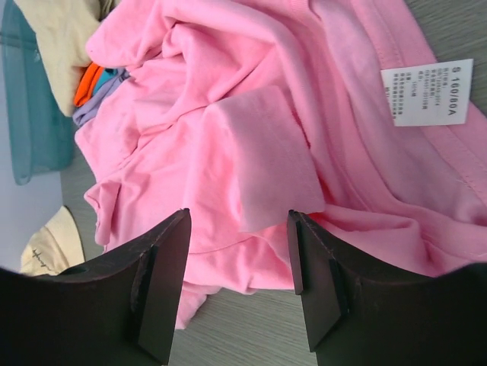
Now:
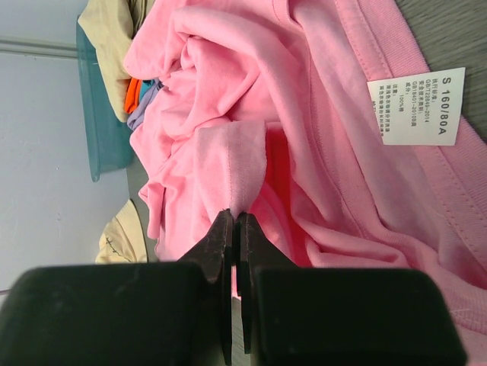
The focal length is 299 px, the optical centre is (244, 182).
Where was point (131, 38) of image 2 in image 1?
[98, 20]
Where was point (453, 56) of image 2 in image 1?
[459, 51]
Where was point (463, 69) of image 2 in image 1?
[471, 60]
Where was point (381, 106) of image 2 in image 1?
[395, 91]
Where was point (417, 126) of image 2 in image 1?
[428, 108]
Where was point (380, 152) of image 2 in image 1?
[391, 133]
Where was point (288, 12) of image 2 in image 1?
[307, 2]
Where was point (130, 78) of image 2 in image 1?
[87, 66]
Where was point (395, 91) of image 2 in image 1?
[408, 78]
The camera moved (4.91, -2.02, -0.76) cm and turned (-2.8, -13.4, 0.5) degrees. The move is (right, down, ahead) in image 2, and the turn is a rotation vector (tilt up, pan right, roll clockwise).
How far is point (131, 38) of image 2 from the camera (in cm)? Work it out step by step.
In image 1: (98, 20)
Lens distortion: small
Corrected for the turn = (98, 20) rotated by (2.8, 13.4, -0.5) degrees = (173, 16)
Parallax in x = 173 − 131 = 42 px
Pixels from centre = 173 − 244 = -71 px
Depth = (focal length × move right − pixels from centre × move ahead) / parallax = (299 × 4.91 − (-71) × (-0.76)) / 42 = (1468.09 − 53.96) / 42 = 1414.13 / 42 = 33.7 cm
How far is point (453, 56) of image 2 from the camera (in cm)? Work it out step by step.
In image 1: (459, 51)
Lens distortion: small
Corrected for the turn = (459, 51) rotated by (2.8, 13.4, -0.5) degrees = (597, -5)
Parallax in x = 597 − 453 = 144 px
Pixels from centre = 597 − 244 = 353 px
Depth = (focal length × move right − pixels from centre × move ahead) / parallax = (299 × 4.91 − 353 × (-0.76)) / 144 = (1468.09 − (-268.28)) / 144 = 1736.37 / 144 = 12.1 cm
